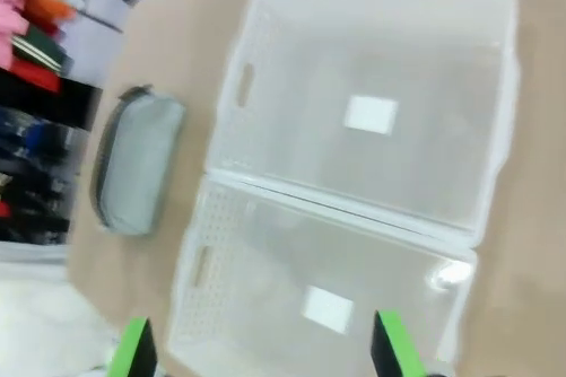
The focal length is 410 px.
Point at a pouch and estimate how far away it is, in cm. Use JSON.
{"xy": [135, 175], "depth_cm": 58.4}
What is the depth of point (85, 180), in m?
0.764
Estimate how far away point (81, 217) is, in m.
0.755
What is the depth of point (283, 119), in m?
0.478
